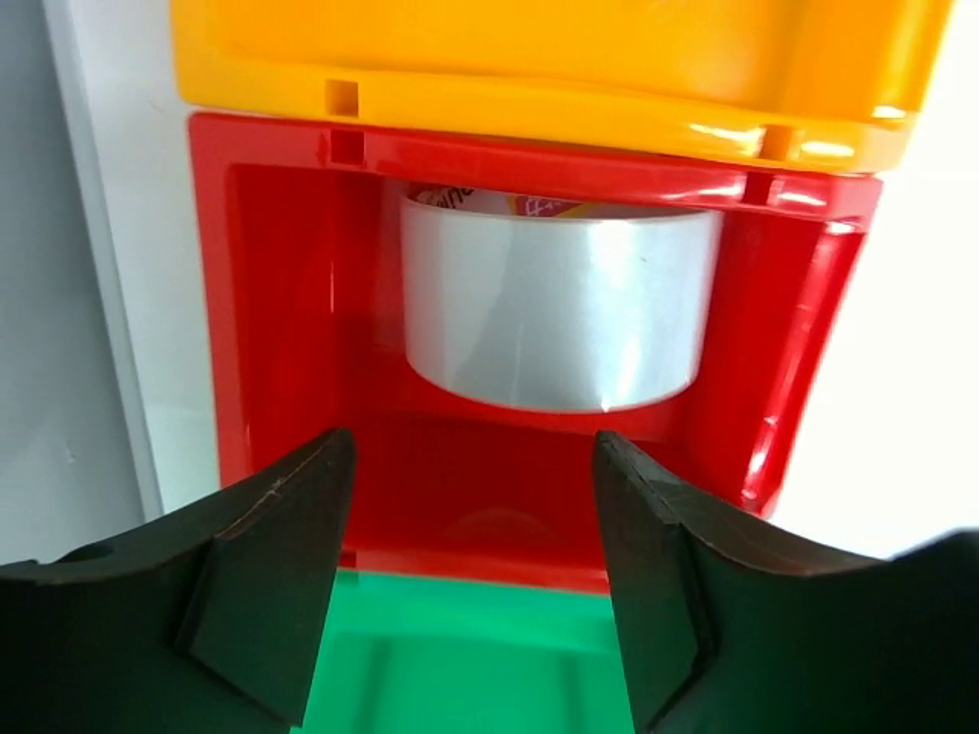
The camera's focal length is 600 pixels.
Query: what's the forward distance to the red bin at pixel (274, 306) from the fingertips along the tool axis
Reply in plain English.
Result: Around 33 mm forward.
Query: Am I to the right of the red bin at pixel (274, 306), meaning I should slide left? (yes/no)
Result: Yes
